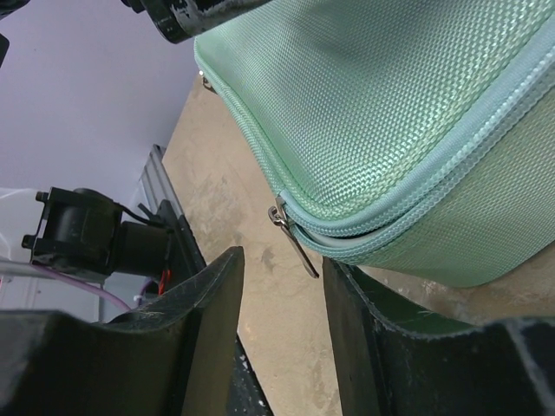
camera-to-spot at 149,92 distance: 0.597 m
nearest pick (the spot at 303,159, the spot at 473,143): the spot at 473,143
distance from the spot at 155,279 to the spot at 303,159: 0.364 m
foreground pick, the spot at 155,279 vs the spot at 260,262: the spot at 260,262
